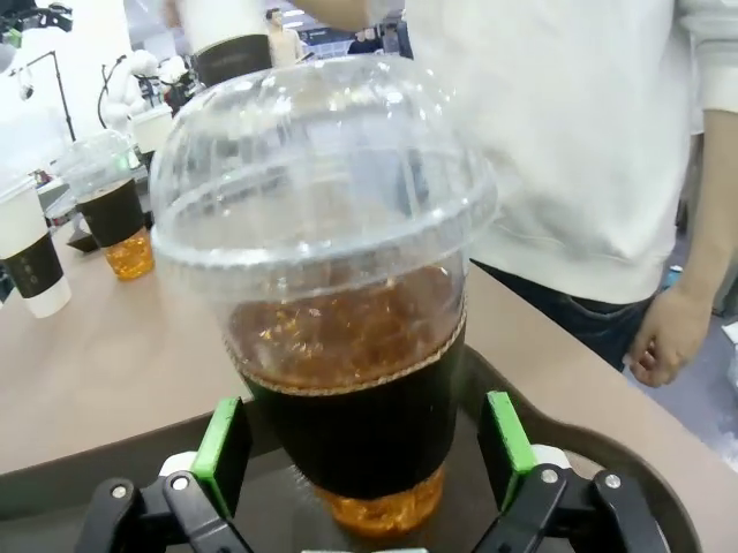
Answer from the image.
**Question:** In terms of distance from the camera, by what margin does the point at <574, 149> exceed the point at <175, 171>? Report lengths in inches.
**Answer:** About 9.3 in

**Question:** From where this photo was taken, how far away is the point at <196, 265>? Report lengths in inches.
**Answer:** About 3.2 in

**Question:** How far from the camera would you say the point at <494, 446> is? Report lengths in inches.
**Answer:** About 4.6 in

